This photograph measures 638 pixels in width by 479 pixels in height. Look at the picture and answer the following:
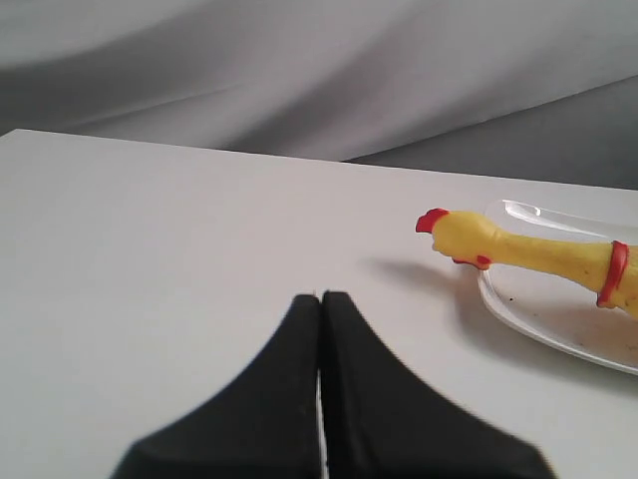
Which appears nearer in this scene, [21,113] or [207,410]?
[207,410]

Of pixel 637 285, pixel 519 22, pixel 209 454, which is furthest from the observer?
pixel 519 22

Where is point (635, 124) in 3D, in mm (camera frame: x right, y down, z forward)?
(500, -146, 778)

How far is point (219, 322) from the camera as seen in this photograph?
1.255 feet

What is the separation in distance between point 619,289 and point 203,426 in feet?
1.24

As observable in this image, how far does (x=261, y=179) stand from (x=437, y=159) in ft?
1.26

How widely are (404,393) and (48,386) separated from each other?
12.78 inches

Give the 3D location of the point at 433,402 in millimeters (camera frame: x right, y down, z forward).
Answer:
(16, 26, 70)

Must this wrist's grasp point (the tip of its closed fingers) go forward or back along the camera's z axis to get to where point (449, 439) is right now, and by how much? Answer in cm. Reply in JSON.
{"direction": "back", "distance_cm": 6.2}

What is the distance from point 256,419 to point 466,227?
37.2 centimetres

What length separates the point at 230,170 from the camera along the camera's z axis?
0.61 meters

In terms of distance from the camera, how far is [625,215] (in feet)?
1.86

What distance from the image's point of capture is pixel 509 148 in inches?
32.72

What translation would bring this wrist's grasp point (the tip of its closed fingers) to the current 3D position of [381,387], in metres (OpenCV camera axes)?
(0.008, -0.006, -0.045)

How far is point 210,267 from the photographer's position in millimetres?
443

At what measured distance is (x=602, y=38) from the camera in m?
0.72

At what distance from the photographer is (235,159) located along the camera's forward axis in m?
0.65

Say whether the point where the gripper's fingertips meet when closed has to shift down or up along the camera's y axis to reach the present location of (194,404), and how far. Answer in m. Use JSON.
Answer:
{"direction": "down", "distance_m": 0.089}

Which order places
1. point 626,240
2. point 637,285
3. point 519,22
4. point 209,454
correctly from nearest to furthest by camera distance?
1. point 209,454
2. point 637,285
3. point 626,240
4. point 519,22

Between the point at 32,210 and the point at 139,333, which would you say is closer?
the point at 139,333

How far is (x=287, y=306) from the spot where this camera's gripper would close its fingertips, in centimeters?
28.7

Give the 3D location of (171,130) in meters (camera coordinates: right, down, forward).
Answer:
(-0.250, -0.149, 0.847)

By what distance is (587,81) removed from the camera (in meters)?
0.76

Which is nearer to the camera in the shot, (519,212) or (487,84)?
(519,212)

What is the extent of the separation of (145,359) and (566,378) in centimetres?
30.0

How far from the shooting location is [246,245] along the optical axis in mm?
475

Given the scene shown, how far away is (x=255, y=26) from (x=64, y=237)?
44.5cm
